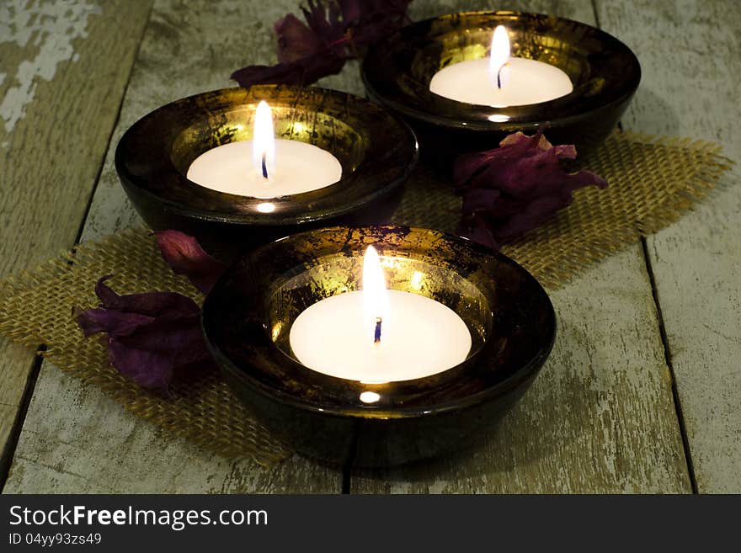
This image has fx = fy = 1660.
how wide would u say the dried flower petal at pixel (516, 187) is
3.2 cm
What's the physical length of the black and gold tea-light holder at pixel (375, 402)?
7.1 cm
What's the length of the vector from the black and gold tea-light holder at pixel (375, 402) to the white tea-light candle at pixel (379, 332)?
3.5 cm
The white tea-light candle at pixel (379, 332) less wide than 5 cm?
yes
